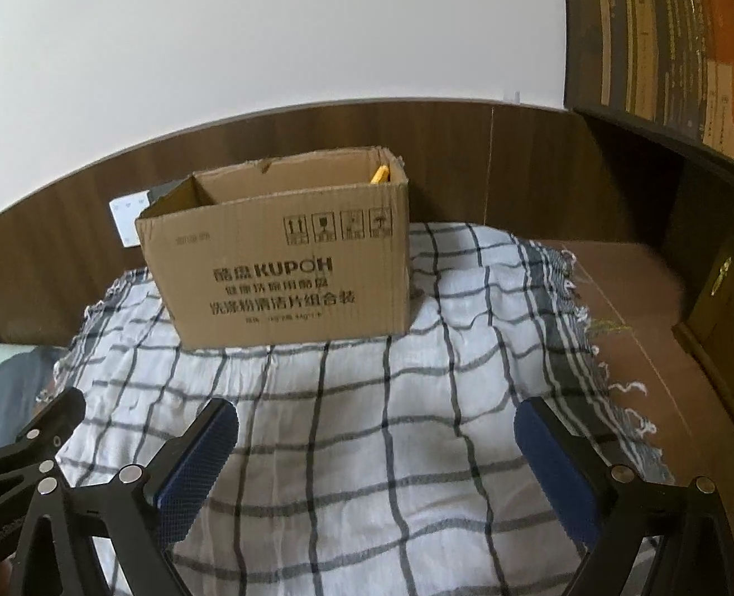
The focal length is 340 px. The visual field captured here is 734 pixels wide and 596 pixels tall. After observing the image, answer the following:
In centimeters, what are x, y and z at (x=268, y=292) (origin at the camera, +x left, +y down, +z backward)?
(8.4, -0.5, -28.8)

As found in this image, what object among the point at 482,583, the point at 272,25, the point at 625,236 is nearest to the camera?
the point at 482,583

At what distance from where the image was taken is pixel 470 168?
1.426 ft

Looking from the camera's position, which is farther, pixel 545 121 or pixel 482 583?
pixel 545 121

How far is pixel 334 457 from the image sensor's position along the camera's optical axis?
232mm

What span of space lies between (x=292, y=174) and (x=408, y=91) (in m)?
0.203

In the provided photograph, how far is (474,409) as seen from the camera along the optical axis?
256 millimetres

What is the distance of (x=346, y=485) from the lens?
0.215 m

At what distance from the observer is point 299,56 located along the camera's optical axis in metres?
0.374

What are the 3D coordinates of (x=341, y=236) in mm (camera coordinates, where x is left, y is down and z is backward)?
(19, -47, -261)

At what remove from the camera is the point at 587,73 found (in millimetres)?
345

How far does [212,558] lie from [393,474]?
5.68 inches

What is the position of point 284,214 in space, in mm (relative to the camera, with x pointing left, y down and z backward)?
(61, -62, -247)

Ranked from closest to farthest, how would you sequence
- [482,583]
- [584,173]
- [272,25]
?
[482,583] → [272,25] → [584,173]

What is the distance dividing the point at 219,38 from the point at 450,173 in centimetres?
38.6

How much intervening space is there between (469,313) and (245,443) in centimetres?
24.4

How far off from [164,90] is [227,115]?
0.119m

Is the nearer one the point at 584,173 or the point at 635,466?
the point at 635,466

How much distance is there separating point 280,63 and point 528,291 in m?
0.434

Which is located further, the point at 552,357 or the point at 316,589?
the point at 552,357

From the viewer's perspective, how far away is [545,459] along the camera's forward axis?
7.7 centimetres

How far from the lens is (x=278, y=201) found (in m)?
0.241

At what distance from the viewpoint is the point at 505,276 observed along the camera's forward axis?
384 mm
